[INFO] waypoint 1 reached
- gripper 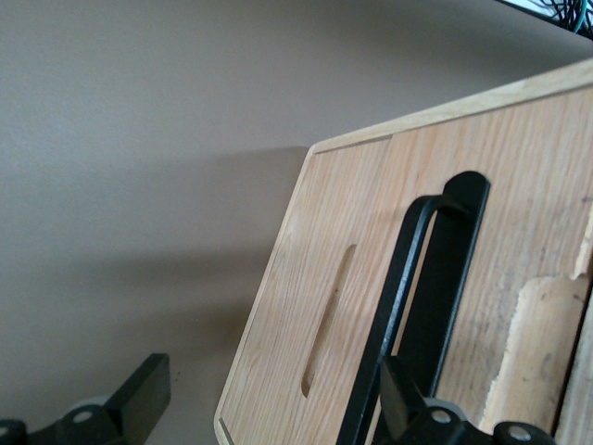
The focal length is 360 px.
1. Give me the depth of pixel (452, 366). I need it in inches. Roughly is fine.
6 inches
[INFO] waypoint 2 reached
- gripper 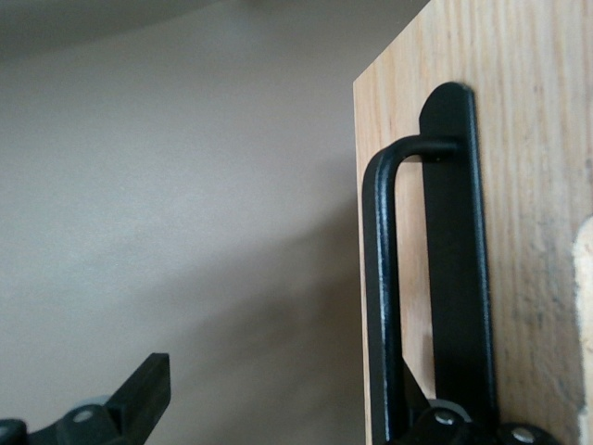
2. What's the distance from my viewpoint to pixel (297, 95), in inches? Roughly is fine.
15 inches
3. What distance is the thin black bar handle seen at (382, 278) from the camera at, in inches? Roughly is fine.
4 inches
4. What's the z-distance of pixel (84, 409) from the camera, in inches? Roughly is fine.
4 inches
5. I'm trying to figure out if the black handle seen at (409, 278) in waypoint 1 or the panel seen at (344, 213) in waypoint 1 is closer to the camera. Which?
the black handle
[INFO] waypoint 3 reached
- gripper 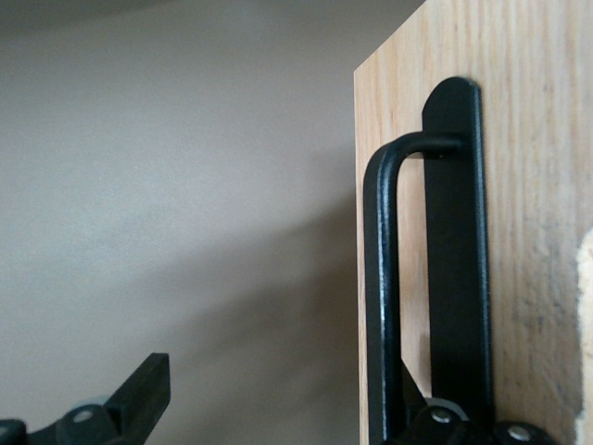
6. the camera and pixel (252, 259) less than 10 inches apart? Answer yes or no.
no
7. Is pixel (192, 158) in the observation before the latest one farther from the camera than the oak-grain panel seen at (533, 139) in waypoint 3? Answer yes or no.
yes
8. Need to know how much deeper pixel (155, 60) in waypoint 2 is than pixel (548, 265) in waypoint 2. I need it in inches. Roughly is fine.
10 inches
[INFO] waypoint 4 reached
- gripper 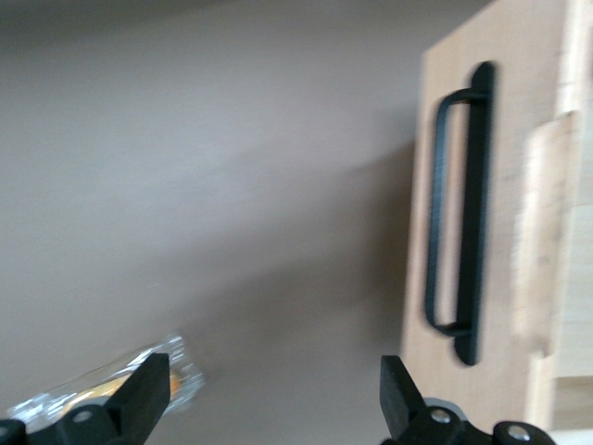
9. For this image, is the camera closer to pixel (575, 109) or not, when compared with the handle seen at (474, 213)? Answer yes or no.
yes
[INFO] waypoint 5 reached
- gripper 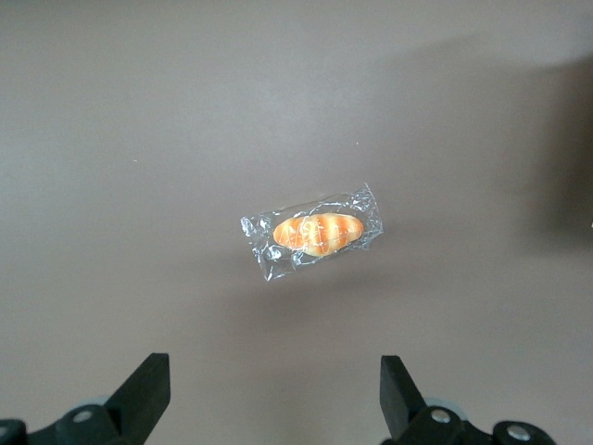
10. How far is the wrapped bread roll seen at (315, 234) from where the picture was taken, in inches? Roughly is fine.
20 inches
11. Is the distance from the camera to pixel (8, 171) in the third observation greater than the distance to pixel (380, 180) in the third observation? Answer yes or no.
yes
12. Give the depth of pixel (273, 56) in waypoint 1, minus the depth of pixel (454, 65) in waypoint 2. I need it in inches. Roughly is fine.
11 inches
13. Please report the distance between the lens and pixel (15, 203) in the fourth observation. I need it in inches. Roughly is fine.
16 inches
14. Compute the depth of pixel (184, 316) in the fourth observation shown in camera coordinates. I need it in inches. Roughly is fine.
18 inches
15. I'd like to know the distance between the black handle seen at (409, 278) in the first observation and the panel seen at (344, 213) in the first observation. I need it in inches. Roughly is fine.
6 inches
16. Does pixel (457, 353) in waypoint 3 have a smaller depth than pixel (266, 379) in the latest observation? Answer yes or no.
yes
